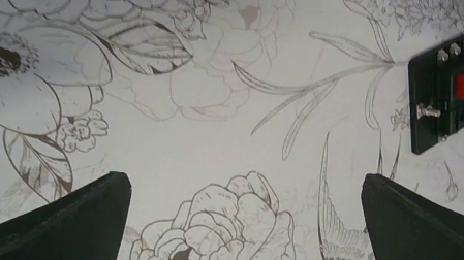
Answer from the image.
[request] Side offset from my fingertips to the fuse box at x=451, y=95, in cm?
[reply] 16.1 centimetres to the right
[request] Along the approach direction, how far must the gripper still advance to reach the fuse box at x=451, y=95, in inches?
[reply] ~5.4 inches
